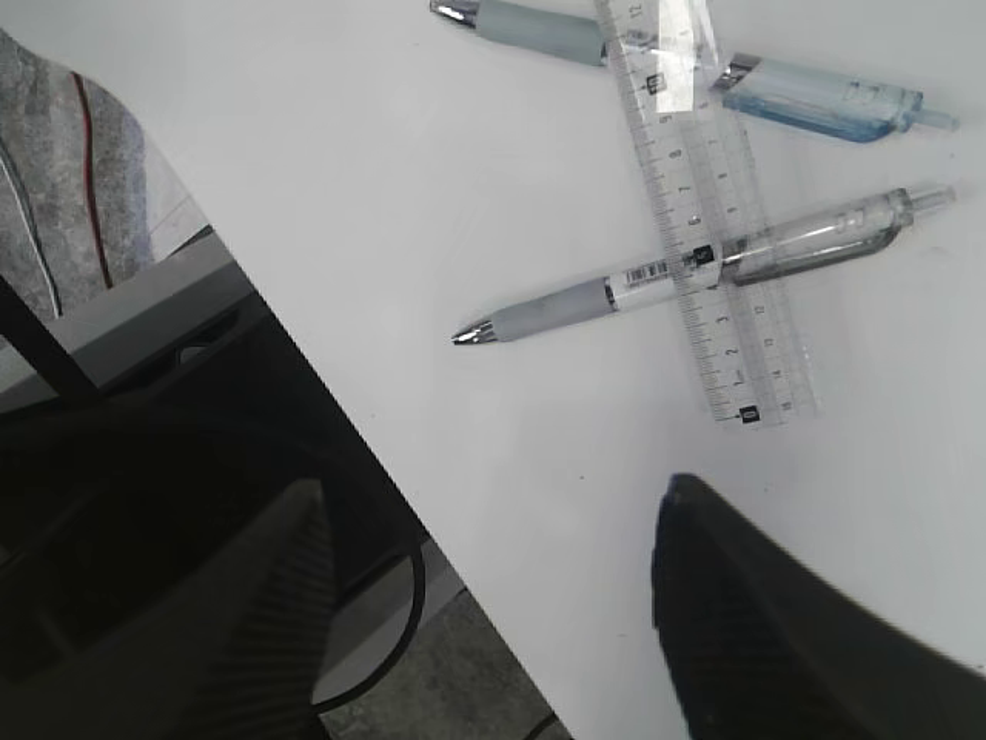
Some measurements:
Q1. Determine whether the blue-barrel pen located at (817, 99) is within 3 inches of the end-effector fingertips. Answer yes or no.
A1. No

